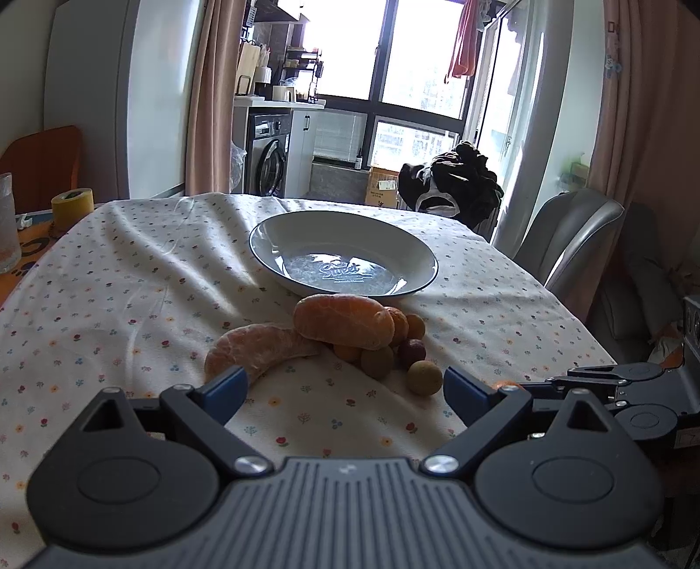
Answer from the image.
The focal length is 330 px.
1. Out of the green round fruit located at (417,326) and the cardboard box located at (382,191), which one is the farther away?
The cardboard box.
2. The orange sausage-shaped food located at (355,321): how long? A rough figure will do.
8 cm.
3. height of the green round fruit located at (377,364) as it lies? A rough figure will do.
2 cm.
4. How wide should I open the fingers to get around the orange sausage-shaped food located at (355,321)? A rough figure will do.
4 cm.
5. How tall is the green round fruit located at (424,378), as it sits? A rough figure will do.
2 cm.
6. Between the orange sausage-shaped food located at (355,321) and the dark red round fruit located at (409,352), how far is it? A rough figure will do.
5 cm.
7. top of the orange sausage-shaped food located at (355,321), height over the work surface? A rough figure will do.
5 cm.
